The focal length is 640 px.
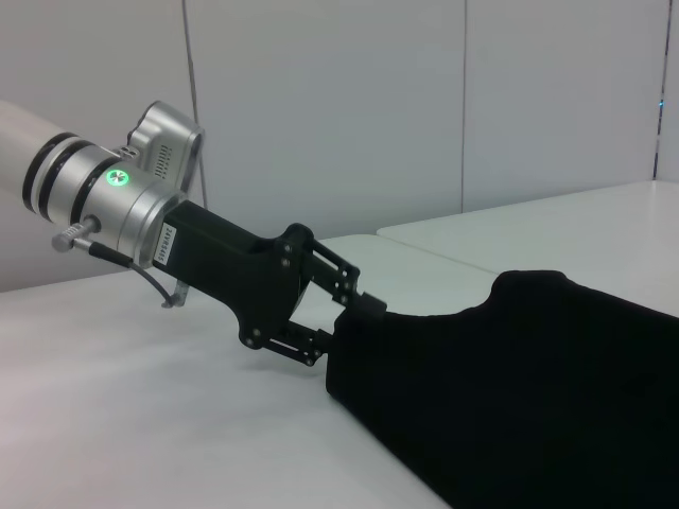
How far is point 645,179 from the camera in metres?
1.157

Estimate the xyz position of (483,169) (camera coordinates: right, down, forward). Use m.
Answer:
(0.212, -0.135, 0.996)

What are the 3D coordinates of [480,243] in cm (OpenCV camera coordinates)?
(16.6, -1.6, 79.7)

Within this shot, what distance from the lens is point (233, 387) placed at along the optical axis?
17.23 inches

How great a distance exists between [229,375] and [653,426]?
271 millimetres

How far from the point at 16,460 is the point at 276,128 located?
0.554 m

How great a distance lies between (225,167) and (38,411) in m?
0.455

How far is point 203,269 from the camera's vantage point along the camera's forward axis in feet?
1.349

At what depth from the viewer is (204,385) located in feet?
1.453

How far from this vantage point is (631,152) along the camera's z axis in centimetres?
112.3

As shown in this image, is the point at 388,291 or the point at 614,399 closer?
the point at 614,399

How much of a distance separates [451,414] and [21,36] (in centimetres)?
59.7

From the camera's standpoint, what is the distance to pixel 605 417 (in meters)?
0.374

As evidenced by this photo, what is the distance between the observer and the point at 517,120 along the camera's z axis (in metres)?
0.999

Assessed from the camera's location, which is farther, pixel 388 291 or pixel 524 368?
pixel 388 291

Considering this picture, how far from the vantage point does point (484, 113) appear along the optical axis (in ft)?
3.184

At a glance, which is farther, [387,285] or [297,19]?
[297,19]

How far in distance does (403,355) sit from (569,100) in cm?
72.8

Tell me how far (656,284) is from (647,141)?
61.9cm

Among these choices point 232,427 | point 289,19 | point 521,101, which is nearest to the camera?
point 232,427

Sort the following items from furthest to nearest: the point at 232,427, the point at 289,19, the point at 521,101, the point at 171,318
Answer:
the point at 521,101
the point at 289,19
the point at 171,318
the point at 232,427

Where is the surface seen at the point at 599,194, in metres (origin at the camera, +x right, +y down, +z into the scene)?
(0.421, -0.102, 1.075)

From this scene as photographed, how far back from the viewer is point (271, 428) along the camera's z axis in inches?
15.11
